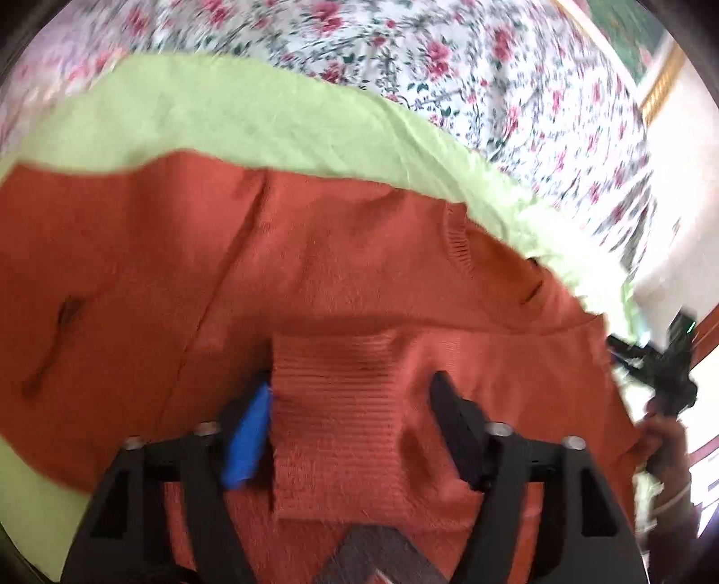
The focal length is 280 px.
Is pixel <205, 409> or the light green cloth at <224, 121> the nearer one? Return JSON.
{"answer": "pixel <205, 409>"}
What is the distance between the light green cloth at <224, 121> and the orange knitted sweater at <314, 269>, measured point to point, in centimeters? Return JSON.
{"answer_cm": 16.8}
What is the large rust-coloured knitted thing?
A sweater.
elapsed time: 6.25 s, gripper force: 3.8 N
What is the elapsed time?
6.25 s
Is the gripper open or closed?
It's open.
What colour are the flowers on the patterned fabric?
The flowers are pink.
